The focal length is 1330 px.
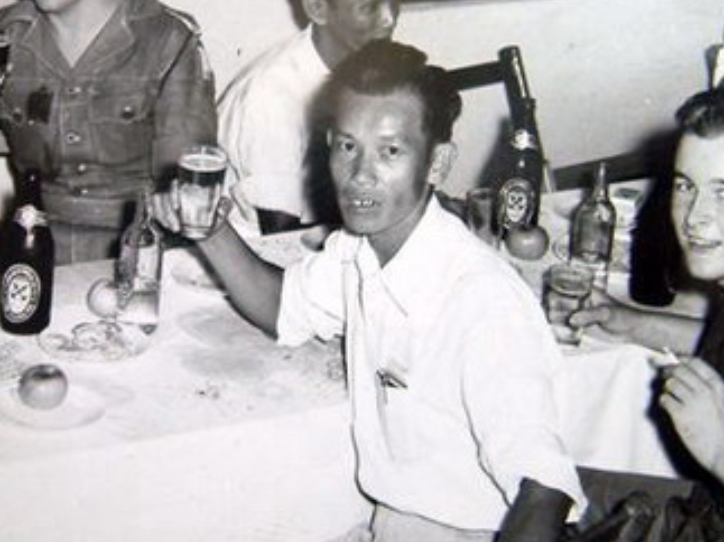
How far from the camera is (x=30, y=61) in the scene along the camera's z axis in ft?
12.2

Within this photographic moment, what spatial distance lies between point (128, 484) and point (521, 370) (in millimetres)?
725

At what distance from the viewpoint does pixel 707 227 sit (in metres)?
2.52

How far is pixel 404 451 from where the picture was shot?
8.02 ft

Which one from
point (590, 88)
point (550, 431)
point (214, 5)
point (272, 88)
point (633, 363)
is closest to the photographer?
point (550, 431)

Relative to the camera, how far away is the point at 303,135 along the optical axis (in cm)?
406

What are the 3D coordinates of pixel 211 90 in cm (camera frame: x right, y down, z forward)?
(-44, -53, 391)

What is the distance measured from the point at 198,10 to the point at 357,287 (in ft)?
8.81

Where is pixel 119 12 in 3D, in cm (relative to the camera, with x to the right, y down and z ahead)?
(-69, -74, 373)

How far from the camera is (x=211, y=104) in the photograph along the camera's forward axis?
3878 mm

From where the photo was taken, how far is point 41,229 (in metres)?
2.76

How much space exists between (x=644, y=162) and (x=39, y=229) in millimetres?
3050

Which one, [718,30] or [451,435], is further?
[718,30]

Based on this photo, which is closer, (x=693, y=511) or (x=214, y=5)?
(x=693, y=511)

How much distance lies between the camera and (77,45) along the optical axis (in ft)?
12.2

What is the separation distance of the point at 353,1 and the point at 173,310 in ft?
4.78

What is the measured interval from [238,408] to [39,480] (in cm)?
43

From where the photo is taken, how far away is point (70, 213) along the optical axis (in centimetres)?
378

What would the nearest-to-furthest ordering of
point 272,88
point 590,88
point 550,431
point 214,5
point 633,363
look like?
point 550,431 < point 633,363 < point 272,88 < point 214,5 < point 590,88

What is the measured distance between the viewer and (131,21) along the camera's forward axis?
3.75 metres

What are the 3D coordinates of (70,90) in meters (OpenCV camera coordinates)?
(-0.82, -0.51, 3.71)

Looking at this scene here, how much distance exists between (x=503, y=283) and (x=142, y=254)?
0.87m

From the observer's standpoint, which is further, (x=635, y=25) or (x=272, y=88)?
(x=635, y=25)
